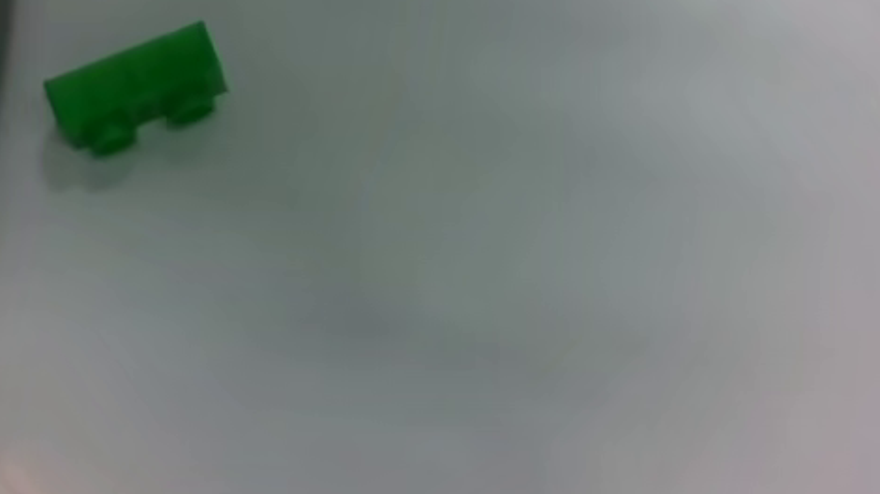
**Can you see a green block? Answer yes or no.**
yes

